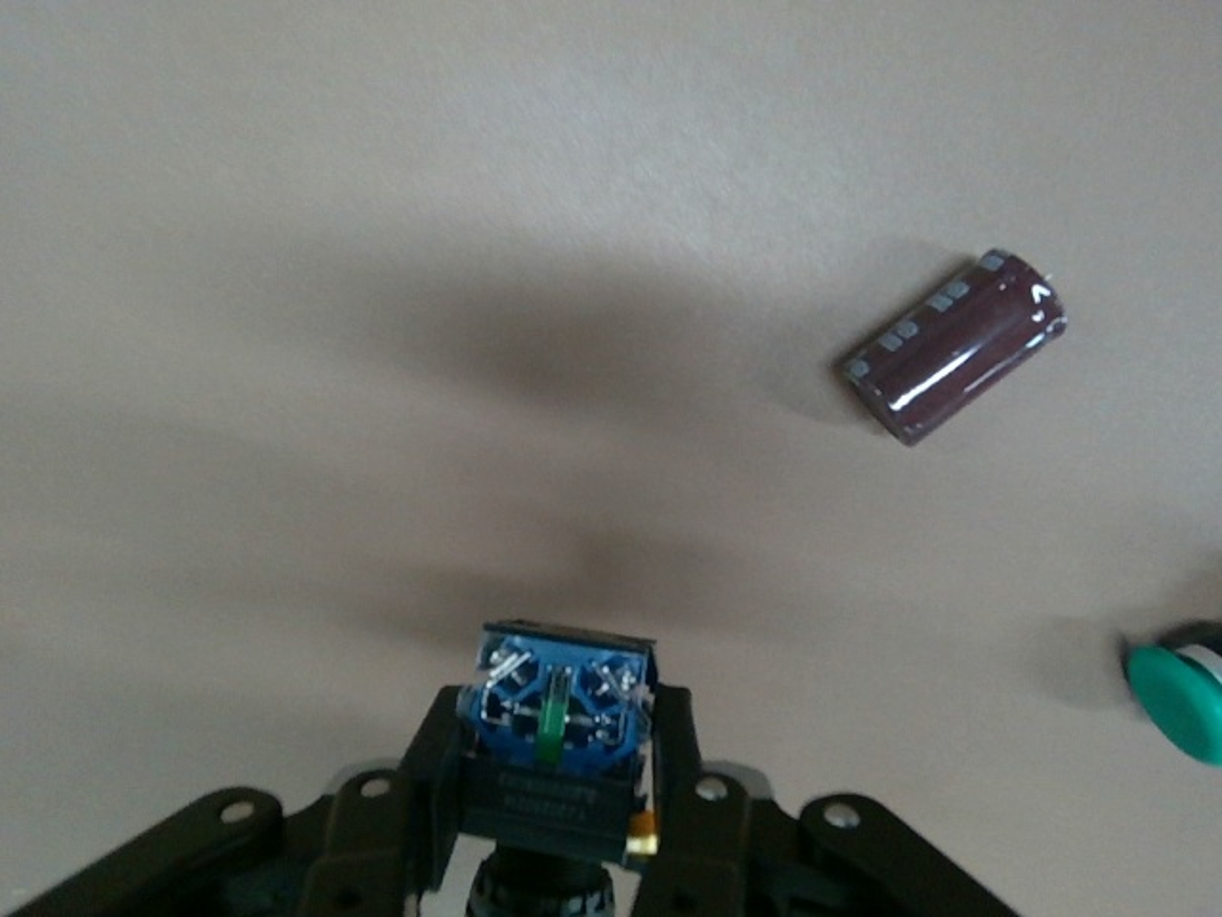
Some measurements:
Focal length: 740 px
true width of the maroon cylinder at (949, 348): 0.030m
depth to the maroon cylinder at (949, 348): 0.193m
the green-capped button at (1184, 700) depth (from camera): 0.225m
